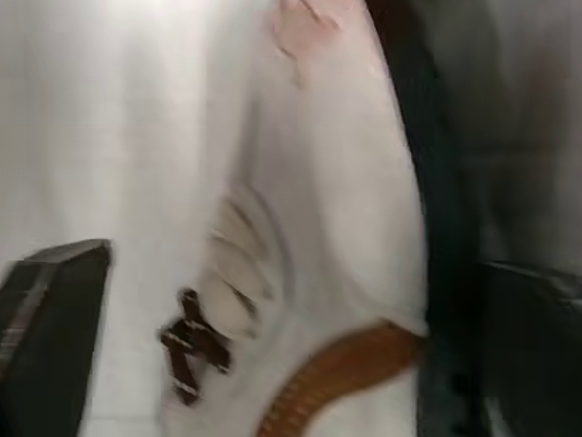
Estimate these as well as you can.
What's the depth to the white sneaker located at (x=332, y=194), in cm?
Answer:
9.3 cm
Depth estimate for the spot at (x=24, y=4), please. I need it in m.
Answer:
0.179 m
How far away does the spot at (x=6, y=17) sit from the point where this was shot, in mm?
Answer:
180 mm
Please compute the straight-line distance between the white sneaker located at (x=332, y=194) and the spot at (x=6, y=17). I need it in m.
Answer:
0.147 m
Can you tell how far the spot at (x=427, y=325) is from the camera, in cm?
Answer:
8.8 cm
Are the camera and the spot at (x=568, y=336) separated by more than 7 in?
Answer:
no
